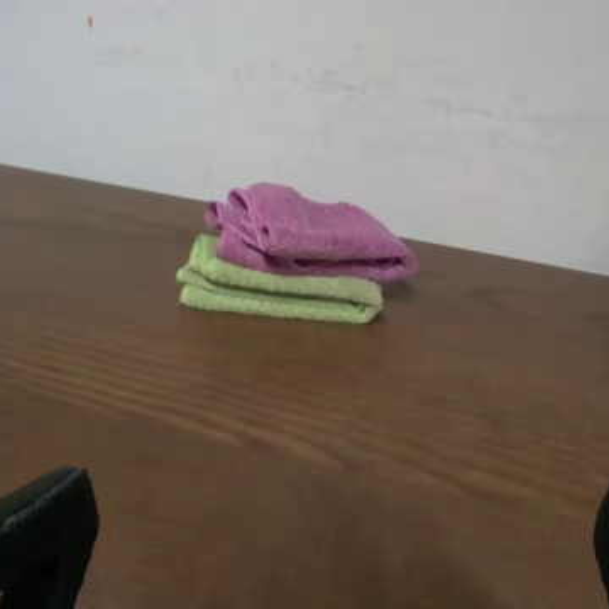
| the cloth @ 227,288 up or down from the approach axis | down |
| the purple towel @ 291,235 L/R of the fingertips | left |
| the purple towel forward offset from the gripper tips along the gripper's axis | 330 millimetres |
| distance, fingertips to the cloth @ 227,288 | 357 millimetres |
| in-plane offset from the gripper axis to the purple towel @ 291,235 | left: 39 millimetres and down: 65 millimetres |
